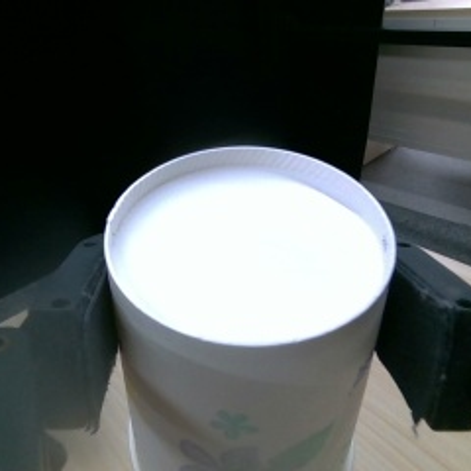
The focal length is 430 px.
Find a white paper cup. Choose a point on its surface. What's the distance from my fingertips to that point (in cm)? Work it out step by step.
Where the fingertips would meet: at (237, 259), depth ~ 11.2 cm
White paper cup: at (248, 240), depth ~ 8.5 cm
Ahead = object depth - fingertip depth = 8.5 - 11.2 = -2.7 cm
Right of the fingertips ~ 0.0 cm
Down from the fingertips ~ -0.5 cm
Straight-line distance = sqrt(ahead**2 + right**2 + down**2) = sqrt((-2.7)**2 + 0.0**2 + (-0.5)**2) = 2.7 cm
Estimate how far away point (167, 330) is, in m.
0.068
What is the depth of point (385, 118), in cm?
174.5
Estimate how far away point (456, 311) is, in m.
0.070
